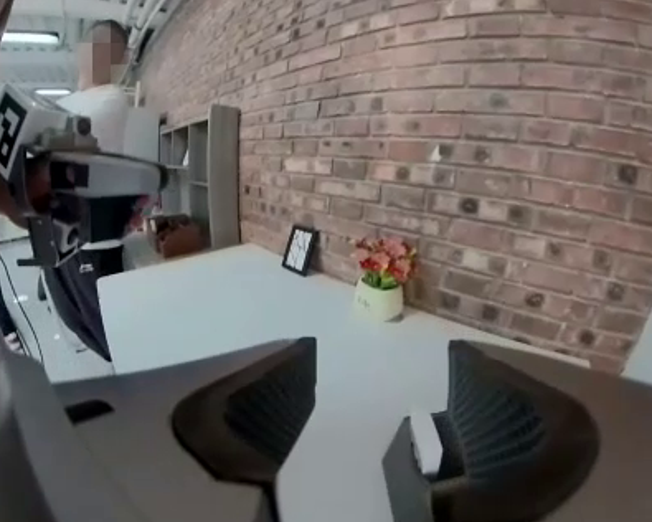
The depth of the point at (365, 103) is 57.2 centimeters.
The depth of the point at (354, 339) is 55.0 centimeters.
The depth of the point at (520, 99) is 32.9 centimeters.
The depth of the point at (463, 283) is 53.3 centimeters.
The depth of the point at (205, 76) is 118.2 centimeters.
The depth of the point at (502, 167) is 39.9 centimeters.
